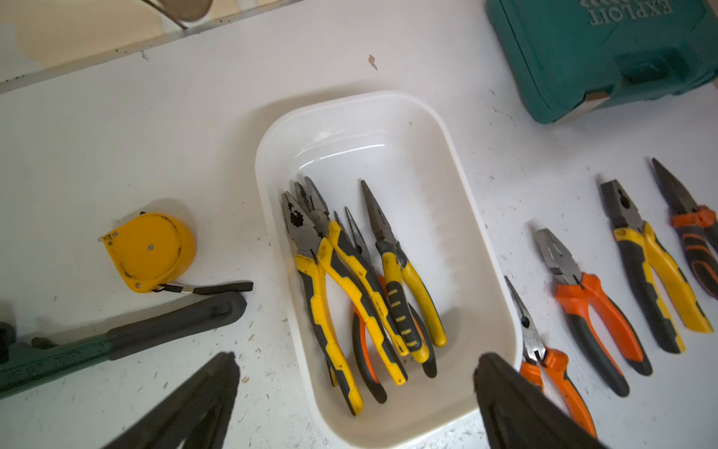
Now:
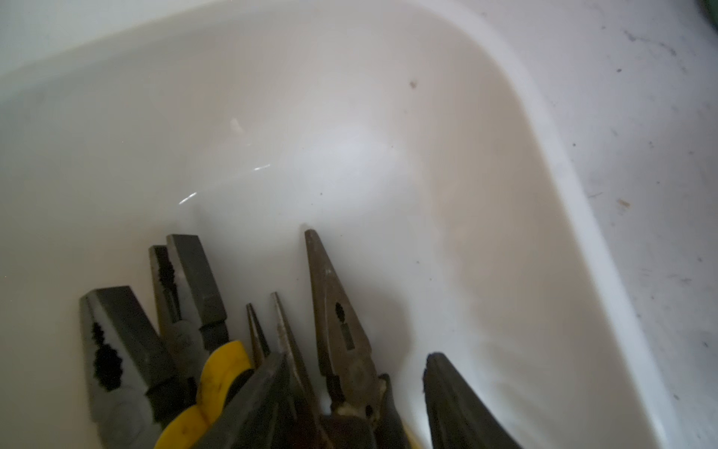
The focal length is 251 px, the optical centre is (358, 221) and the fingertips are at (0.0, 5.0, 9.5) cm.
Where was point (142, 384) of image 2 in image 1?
[312, 223]
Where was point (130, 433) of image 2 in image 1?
[308, 241]
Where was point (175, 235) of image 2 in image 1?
[307, 177]
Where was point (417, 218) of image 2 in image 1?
[408, 177]
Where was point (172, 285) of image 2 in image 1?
[307, 197]
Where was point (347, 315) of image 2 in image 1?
[382, 211]
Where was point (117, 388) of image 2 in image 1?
[301, 225]
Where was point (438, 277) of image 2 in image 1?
[417, 202]
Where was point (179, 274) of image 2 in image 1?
[312, 191]
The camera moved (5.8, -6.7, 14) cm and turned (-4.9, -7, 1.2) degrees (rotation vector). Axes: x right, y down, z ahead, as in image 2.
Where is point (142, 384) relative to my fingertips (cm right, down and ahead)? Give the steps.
Match in image 1: (312, 223)
Lens distortion: small
With the camera's turn undone = (312, 223) rotated by (4.9, 7, -1.2) degrees = (343, 202)
Disparity in x = 343 - 142 = 201 px
Pixels from centre = 343 - 358 = -15 px
Depth = (focal length * move right - pixels from centre * move ahead) / disparity = (251 * 5.8 - (-15) * 14) / 201 = (1455.8 - (-210)) / 201 = 1665.8 / 201 = 8.3 cm
Right of the camera: about -7.2 cm
Down from the camera: about 5.1 cm
From the fingertips = (right, down, depth) - fingertips = (-7.2, 5.1, 8.3) - (0.0, 5.0, 9.5) = (-7.2, 0.1, -1.2) cm
If I closed now, would that point be between the fingertips? no
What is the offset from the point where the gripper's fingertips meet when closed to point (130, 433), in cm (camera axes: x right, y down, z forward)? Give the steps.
Match in image 1: (308, 241)
Lens distortion: small
With the camera's turn undone = (308, 241) rotated by (4.9, 7, -1.2) degrees = (340, 220)
Disparity in y = 220 - 433 = -213 px
Pixels from centre = 220 - 221 = -1 px
Depth = (focal length * move down - pixels from centre * move ahead) / disparity = (251 * (-6.7) - (-1) * 14) / (-213) = (-1681.7 - (-14)) / (-213) = -1667.7 / (-213) = 7.8 cm
Right of the camera: about -7.2 cm
Down from the camera: about 6.2 cm
From the fingertips = (right, down, depth) - fingertips = (-7.2, 6.2, 7.8) - (0.0, 5.0, 9.5) = (-7.2, 1.2, -1.7) cm
If I closed now, would that point be between the fingertips? no
